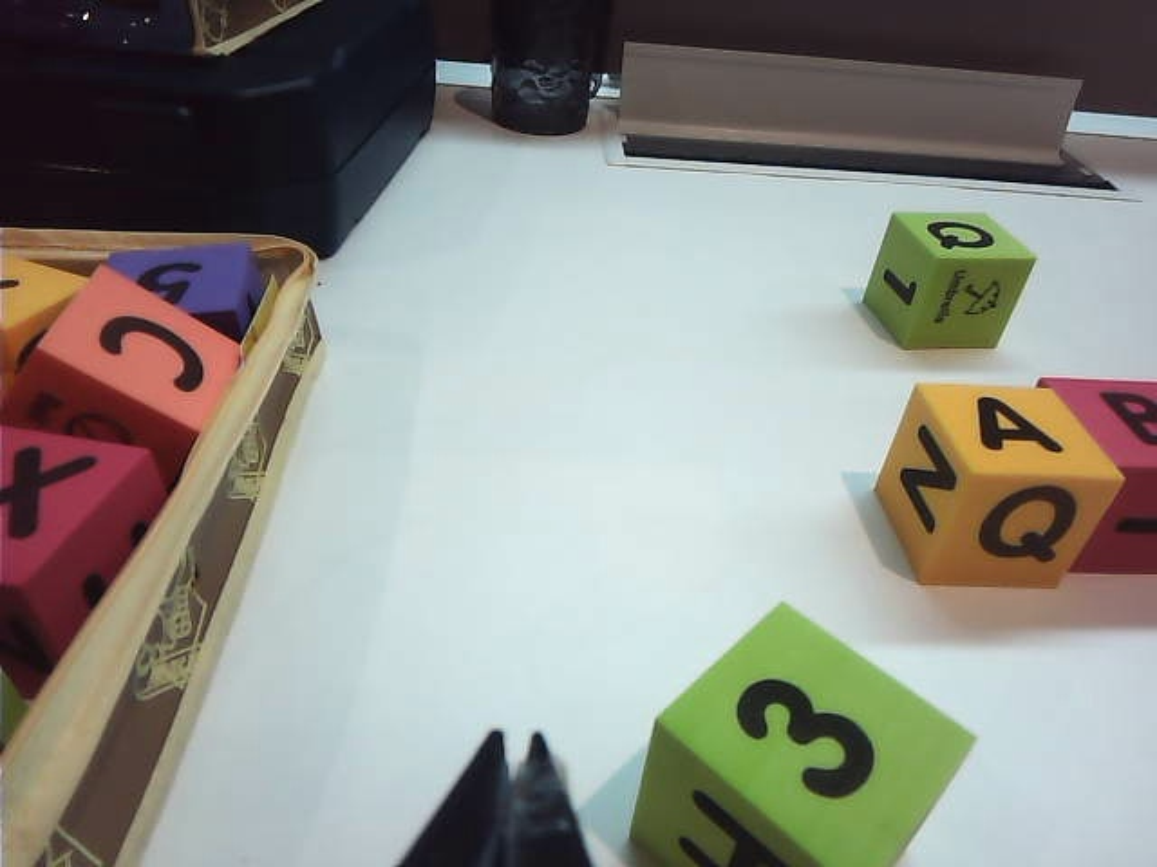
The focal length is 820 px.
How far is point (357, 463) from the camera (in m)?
0.309
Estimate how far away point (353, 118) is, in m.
0.431
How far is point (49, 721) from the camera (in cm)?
16.3
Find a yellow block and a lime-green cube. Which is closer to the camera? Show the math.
Yellow block: pixel (998, 481), depth ~ 25.5 cm
Lime-green cube: pixel (798, 761), depth ~ 17.0 cm
Comparison: 17.0 < 25.5
Closer: lime-green cube
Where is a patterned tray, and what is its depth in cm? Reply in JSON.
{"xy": [161, 598], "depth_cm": 19.5}
